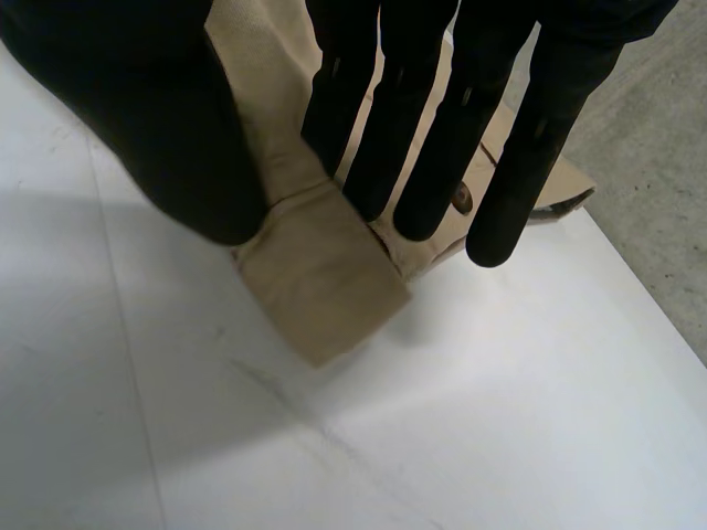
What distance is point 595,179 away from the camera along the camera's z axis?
0.53m

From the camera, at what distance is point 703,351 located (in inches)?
17.73

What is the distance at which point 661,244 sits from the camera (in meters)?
0.48

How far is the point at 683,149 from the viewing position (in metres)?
0.47

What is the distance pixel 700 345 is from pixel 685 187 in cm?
16.9

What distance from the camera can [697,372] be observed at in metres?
0.39

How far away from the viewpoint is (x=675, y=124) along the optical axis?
1.552 feet

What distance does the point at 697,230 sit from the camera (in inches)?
18.02

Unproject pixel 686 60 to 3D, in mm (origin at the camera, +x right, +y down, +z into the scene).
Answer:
(364, -218, 466)

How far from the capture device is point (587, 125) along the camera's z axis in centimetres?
53.7

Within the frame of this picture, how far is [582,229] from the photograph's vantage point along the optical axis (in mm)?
468

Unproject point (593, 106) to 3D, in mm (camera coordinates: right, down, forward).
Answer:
(301, -191, 531)

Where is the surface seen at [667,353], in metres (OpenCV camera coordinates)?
(0.271, 0.079, 0.368)
